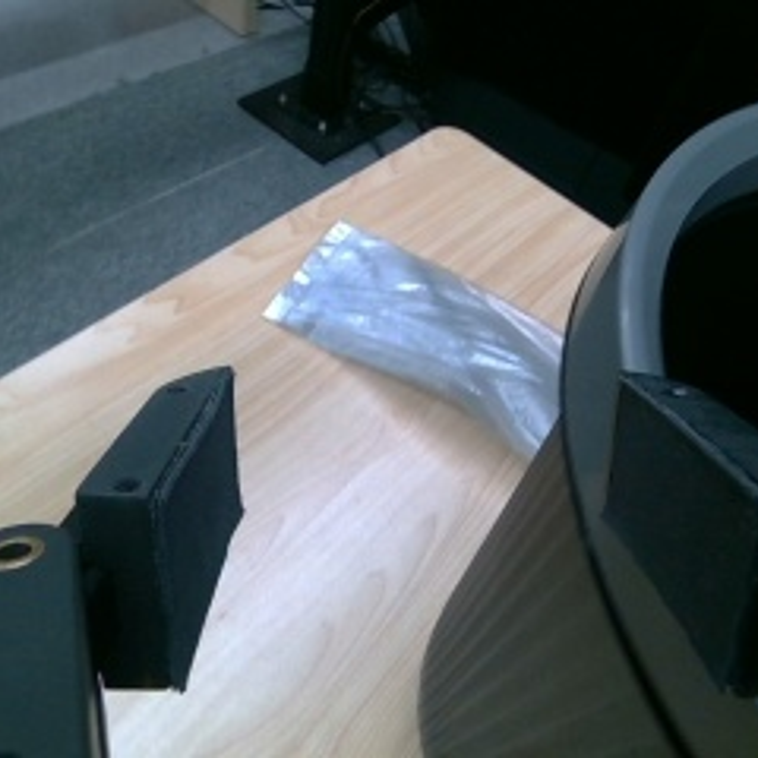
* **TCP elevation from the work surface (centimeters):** 28.1
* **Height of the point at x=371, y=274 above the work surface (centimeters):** 1.6
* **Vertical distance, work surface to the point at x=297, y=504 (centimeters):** 0.0
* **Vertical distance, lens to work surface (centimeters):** 37.5
